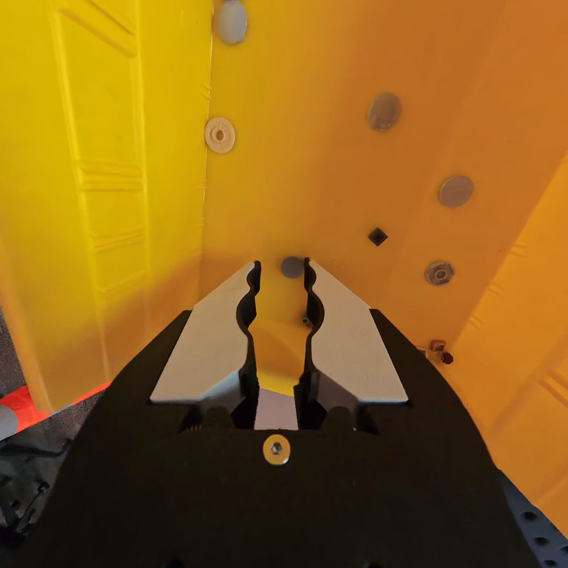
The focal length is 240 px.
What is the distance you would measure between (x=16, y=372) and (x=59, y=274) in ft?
6.858

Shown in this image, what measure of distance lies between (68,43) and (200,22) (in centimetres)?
7.2

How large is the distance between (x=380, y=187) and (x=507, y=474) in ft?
0.515

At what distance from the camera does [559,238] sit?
11.2 centimetres

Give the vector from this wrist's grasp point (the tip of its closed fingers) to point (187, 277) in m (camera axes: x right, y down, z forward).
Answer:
(-0.064, 0.010, 0.006)

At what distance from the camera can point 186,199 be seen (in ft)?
0.451

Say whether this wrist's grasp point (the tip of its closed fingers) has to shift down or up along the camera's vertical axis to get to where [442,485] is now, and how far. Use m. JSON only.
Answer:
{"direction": "down", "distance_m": 0.052}

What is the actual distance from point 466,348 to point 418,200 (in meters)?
0.099

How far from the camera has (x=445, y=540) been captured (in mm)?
39

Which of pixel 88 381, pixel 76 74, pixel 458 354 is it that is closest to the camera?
pixel 76 74

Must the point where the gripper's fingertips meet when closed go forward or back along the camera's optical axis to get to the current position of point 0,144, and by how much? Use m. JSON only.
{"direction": "back", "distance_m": 0.091}

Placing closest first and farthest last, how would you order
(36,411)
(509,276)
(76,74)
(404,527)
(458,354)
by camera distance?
(404,527)
(76,74)
(509,276)
(458,354)
(36,411)

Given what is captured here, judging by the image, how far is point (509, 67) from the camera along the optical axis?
107mm

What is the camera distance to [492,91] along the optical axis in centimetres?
11.1

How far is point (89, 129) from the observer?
80 millimetres

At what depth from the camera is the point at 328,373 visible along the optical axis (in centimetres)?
6.9

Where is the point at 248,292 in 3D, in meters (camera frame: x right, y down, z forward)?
(-0.015, 0.004, 0.104)

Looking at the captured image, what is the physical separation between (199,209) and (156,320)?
7.3 cm

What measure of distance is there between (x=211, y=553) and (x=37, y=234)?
0.312ft

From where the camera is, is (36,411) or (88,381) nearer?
(88,381)

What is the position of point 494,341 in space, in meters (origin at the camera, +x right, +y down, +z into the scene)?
(0.119, 0.032, 0.134)

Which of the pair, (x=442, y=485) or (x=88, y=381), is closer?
(x=442, y=485)

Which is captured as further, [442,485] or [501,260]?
[501,260]

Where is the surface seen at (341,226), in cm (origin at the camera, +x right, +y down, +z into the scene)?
(3.5, -3.5, 14.5)

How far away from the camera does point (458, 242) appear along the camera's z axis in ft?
0.452

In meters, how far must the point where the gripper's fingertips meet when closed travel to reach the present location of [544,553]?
0.322

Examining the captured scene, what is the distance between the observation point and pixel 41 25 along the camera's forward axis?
0.063 meters
